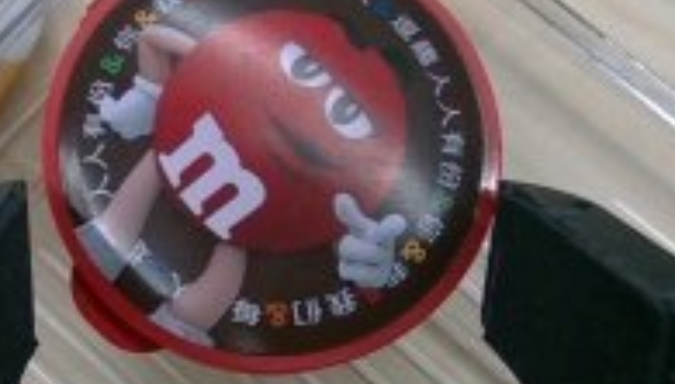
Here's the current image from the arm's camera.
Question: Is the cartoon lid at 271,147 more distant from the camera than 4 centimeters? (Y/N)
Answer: Y

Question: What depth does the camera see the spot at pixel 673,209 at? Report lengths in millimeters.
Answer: Approximately 200 millimeters

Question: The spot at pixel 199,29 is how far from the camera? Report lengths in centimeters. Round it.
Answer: Approximately 9 centimeters

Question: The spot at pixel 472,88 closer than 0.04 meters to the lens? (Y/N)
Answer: N

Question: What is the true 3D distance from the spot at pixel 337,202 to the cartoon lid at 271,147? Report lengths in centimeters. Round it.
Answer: Approximately 1 centimeter

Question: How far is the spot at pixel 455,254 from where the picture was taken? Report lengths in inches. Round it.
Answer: Approximately 3 inches

